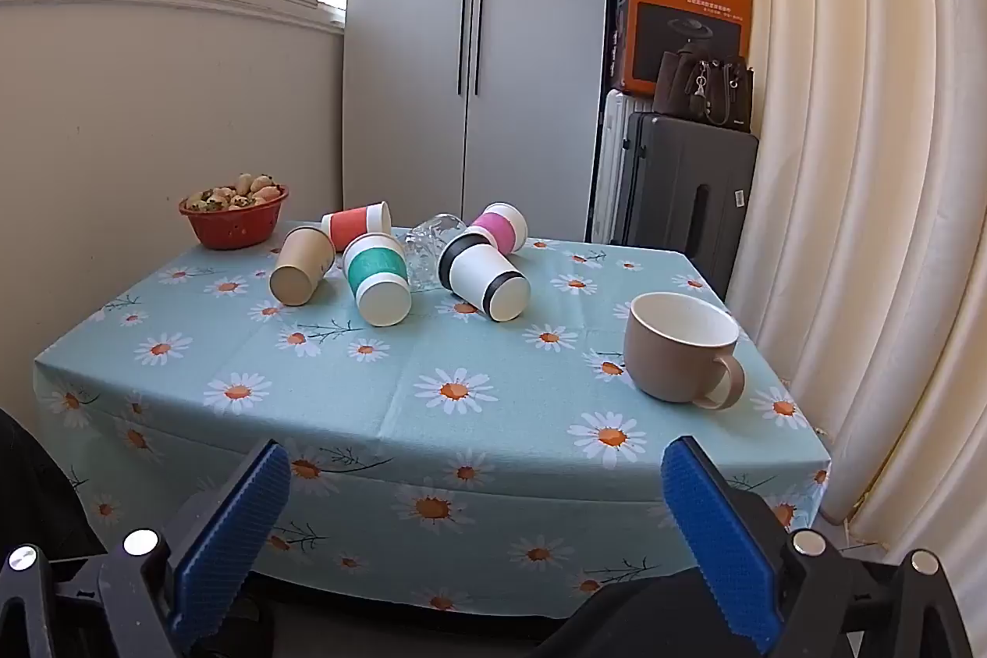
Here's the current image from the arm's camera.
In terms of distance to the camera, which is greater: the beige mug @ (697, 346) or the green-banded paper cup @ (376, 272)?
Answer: green-banded paper cup
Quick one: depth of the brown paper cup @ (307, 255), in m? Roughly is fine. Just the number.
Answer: 0.52
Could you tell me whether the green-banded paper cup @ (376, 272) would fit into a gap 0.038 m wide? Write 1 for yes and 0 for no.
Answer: 0
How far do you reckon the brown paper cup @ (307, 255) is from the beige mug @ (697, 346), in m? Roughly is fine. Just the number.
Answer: 0.41
